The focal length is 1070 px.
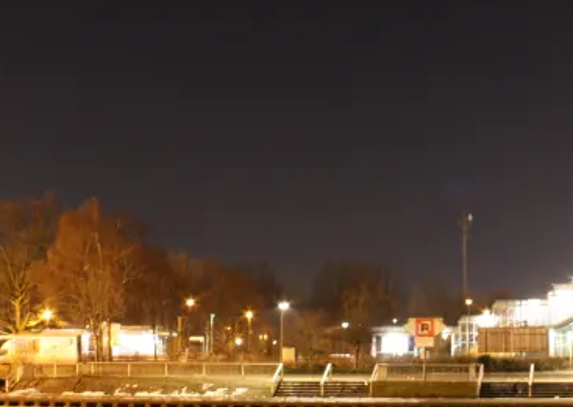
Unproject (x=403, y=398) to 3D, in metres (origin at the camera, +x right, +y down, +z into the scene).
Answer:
(6.11, 10.20, 55.37)

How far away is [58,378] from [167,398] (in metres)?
10.0

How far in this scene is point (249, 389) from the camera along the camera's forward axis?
58.6 metres

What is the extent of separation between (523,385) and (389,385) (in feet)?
23.4

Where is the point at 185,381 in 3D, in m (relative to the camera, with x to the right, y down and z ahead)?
(-5.64, 9.93, 59.79)

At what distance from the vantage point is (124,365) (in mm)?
62457

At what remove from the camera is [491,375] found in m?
58.5

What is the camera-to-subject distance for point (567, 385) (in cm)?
5536

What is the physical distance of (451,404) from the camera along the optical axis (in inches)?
2009

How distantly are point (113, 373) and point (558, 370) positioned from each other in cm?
2764

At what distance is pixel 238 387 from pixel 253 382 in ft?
2.92

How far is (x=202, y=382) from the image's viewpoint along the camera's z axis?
59472 mm

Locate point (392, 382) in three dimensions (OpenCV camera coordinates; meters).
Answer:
(5.70, 9.66, 57.06)

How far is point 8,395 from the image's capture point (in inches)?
2403

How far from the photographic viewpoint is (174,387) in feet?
196

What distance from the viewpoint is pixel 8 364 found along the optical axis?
231ft

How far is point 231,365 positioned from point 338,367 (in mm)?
9024

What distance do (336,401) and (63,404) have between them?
14.9 m
